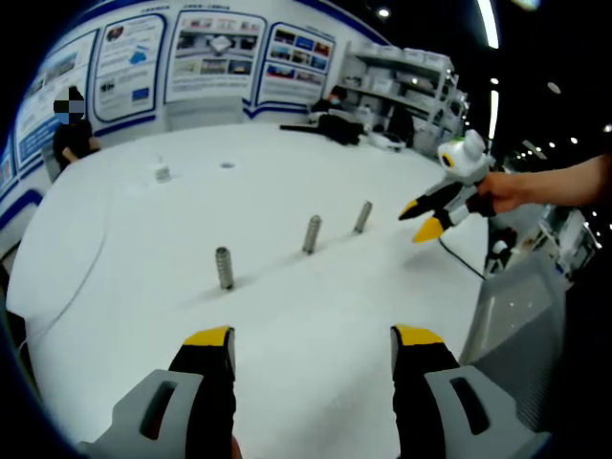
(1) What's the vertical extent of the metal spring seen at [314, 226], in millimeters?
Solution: 57mm
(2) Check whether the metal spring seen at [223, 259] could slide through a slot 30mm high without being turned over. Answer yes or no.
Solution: no
